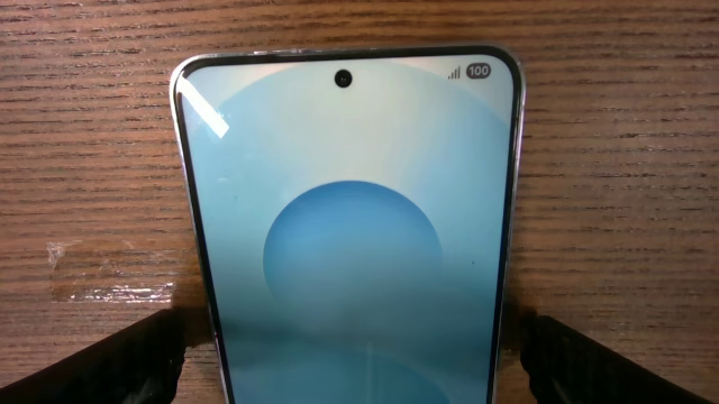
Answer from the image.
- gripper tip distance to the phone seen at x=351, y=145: 0.05 m
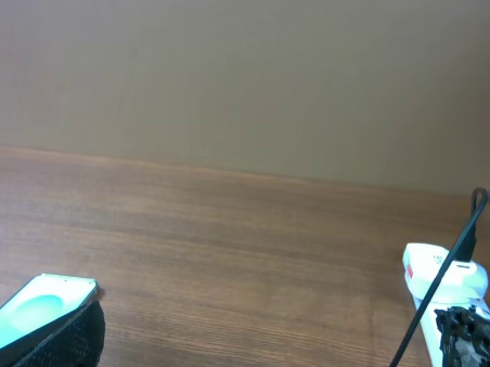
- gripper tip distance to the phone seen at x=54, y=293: 0.32 m
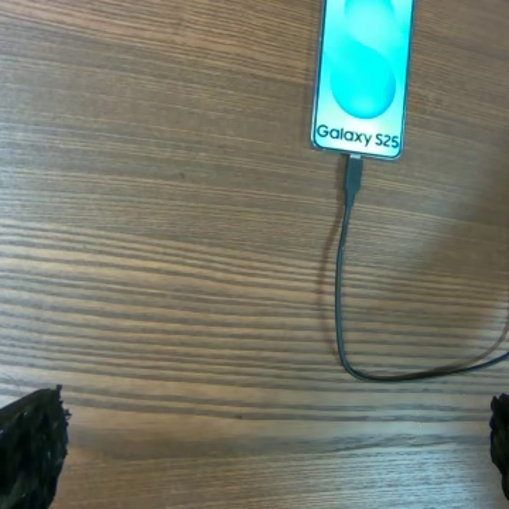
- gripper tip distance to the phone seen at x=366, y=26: 0.31 m
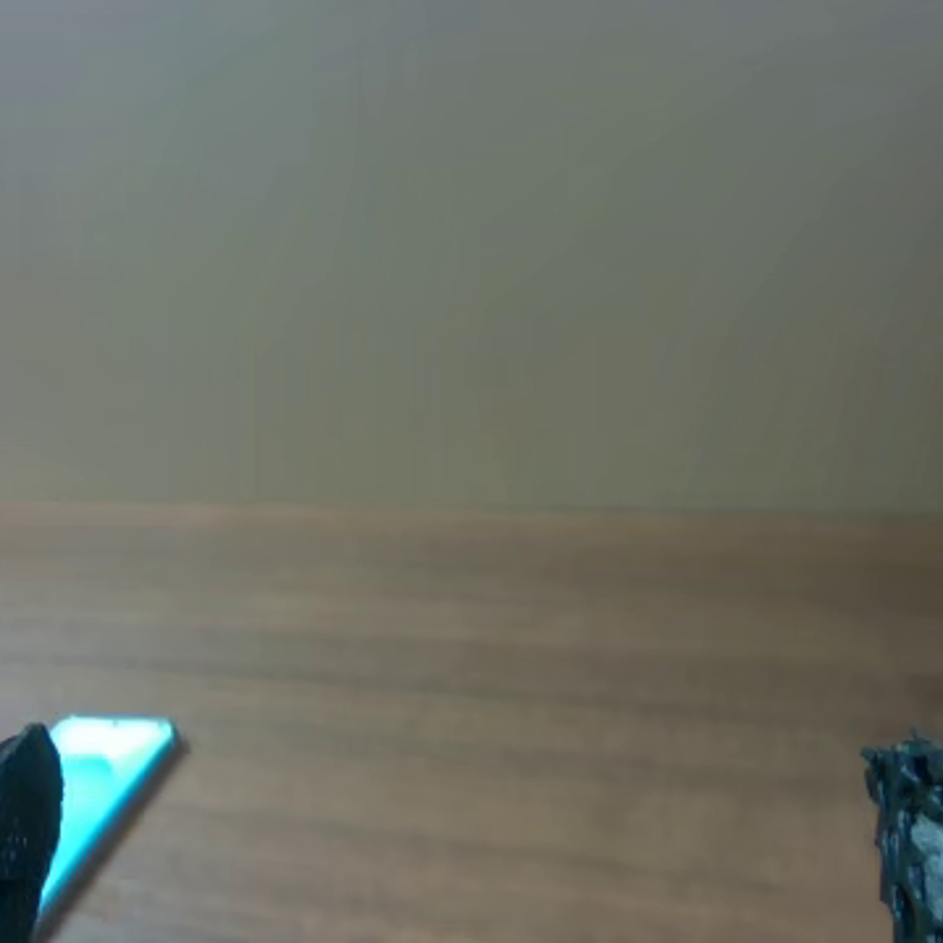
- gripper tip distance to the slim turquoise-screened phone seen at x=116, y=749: 0.37 m
